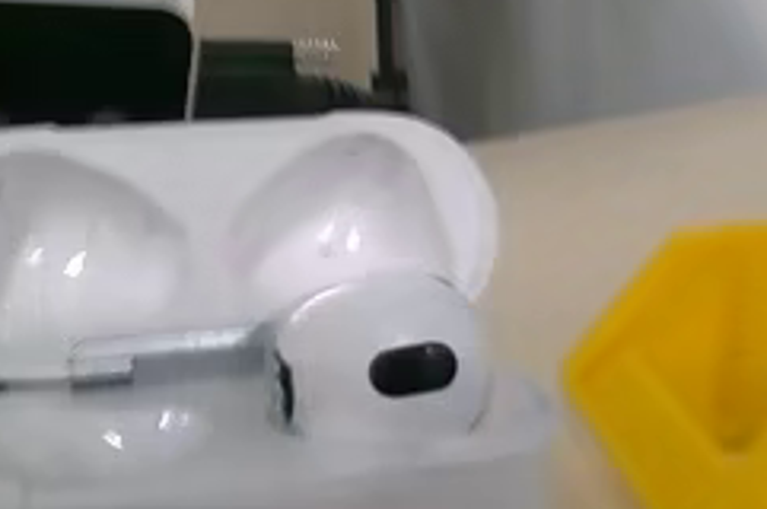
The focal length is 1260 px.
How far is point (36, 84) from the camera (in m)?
0.182
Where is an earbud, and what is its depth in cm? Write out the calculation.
Position in the image: (383, 357)
Opposite edges: (273, 376), (485, 348)
Size in the image = sqrt((485 - 273)**2 + (376 - 348)**2) = 214 px
True size ~ 1.6 cm
Distance = focal length * true size / size in the image = 1260 * 1.6 / 214 = 9.4 cm
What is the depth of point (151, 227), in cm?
11.0
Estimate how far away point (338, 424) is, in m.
0.094
